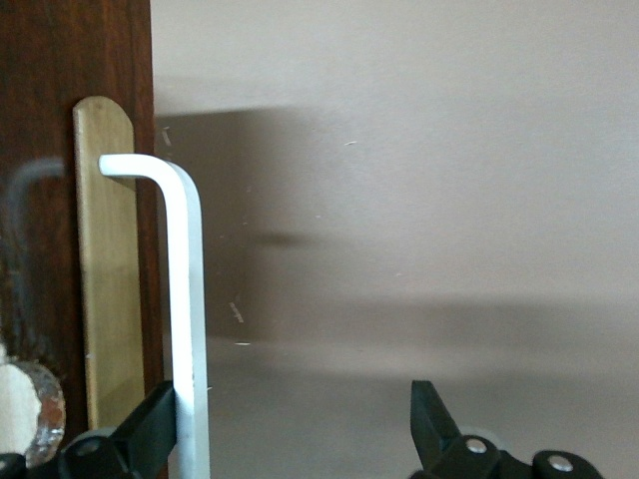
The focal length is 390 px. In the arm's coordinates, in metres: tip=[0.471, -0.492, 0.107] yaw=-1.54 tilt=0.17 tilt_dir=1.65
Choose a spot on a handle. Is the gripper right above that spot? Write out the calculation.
Handle: pixel (187, 299)
Going straight down, the gripper lands at: (336, 314)
Offset right in the image ≈ -0.030 m
Offset up in the image ≈ 0.046 m
Image right, in the arm's axes = (cos(yaw), sin(yaw)) = (cos(-1.54), sin(-1.54)) = (0.031, -1.000)
Image up, in the arm's axes = (-sin(yaw), cos(yaw)) = (1.000, 0.031)
Move = offset right * image right + offset up * image up = -0.030 * (0.031, -1.000) + 0.046 * (1.000, 0.031) = (0.045, 0.031) m
Goal = tip + move = (0.471, -0.492) + (0.045, 0.031) = (0.516, -0.461) m
Length of the move = sqrt(0.045^2 + 0.031^2) = 0.055 m
Lined up (within 0.02 m)? 0.055 >= 0.02, so no
